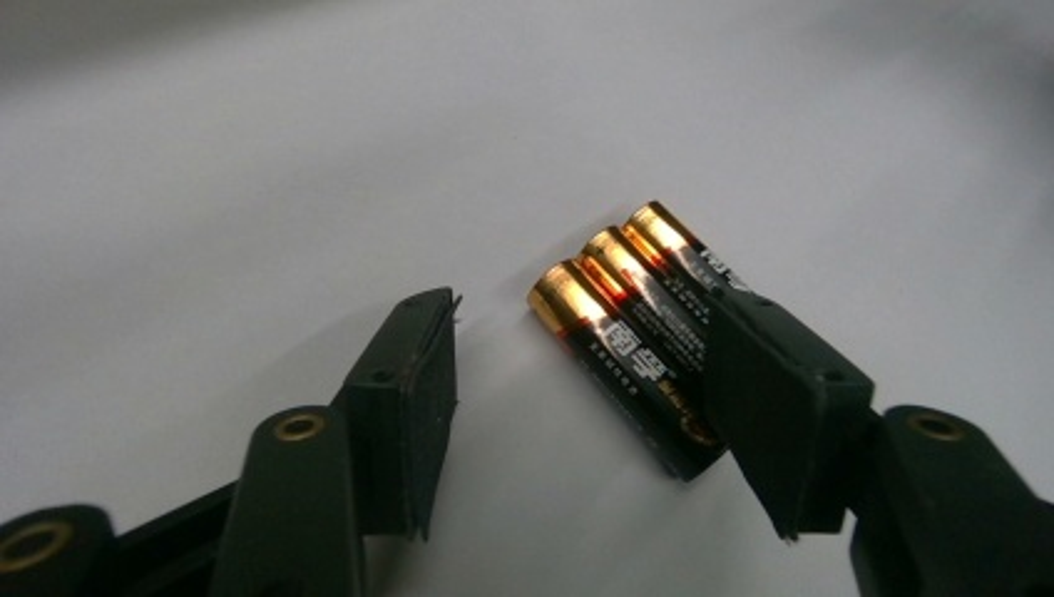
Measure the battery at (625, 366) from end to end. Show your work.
Physical size: about 5.0 cm
Endpoints: (548, 274), (708, 465)
Apparent size = sqrt((708 - 548)^2 + (465 - 274)^2) = 249 px
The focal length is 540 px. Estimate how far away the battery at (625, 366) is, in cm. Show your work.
Depth = focal length * physical size / apparent size = 540 * 5.0 / 249 = 10.8 cm
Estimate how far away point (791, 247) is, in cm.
14.7
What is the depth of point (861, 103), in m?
0.19
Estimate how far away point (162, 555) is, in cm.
6.0
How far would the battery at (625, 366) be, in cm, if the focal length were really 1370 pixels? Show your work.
Depth = focal length * physical size / apparent size = 1370 * 5.0 / 249 = 27.5 cm
